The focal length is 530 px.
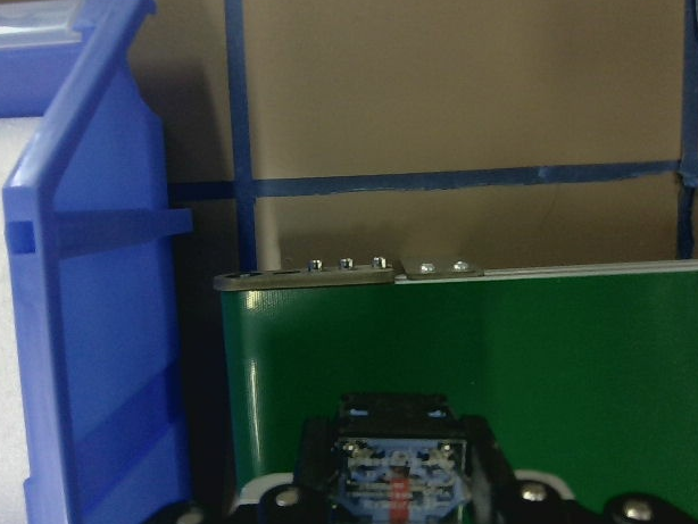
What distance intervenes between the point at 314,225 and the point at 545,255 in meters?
0.131

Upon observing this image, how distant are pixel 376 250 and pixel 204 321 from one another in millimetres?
108

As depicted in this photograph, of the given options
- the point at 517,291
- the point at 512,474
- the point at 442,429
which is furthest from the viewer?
the point at 517,291

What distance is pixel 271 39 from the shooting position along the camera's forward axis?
0.950 ft

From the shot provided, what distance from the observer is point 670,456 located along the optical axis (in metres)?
0.230

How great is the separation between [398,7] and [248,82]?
0.091 metres

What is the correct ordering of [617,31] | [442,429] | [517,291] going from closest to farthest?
[442,429] → [517,291] → [617,31]

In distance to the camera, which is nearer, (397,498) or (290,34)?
(397,498)

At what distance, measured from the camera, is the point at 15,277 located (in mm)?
167

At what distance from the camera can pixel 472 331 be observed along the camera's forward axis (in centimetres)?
22.9

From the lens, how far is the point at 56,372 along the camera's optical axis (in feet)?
0.560

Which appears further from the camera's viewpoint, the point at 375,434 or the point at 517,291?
the point at 517,291

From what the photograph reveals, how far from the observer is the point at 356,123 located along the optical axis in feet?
0.958

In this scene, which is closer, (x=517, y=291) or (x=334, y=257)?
(x=517, y=291)

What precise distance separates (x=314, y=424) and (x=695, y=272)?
177 millimetres

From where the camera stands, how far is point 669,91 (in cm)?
28.1

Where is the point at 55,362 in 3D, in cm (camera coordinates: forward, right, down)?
(17.0, -9.5, 3.2)

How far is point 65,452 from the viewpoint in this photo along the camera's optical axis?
0.174m

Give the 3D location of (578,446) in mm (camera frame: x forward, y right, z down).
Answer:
(231, 101, 81)

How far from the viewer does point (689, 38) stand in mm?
278

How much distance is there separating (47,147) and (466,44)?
0.212m

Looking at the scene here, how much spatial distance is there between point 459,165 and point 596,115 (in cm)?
7.8

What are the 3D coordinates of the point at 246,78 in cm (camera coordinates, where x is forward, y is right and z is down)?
(29.2, -5.7, -10.2)
